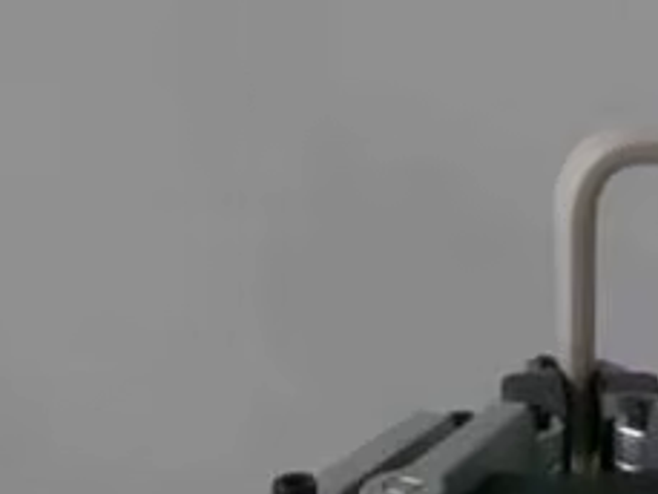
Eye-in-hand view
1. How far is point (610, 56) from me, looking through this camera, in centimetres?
48.8
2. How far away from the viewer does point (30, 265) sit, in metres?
0.593
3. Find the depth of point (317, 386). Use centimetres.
57.6
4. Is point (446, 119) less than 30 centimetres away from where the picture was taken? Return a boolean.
false
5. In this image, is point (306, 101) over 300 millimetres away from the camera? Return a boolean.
true
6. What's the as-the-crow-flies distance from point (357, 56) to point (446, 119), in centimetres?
6.0
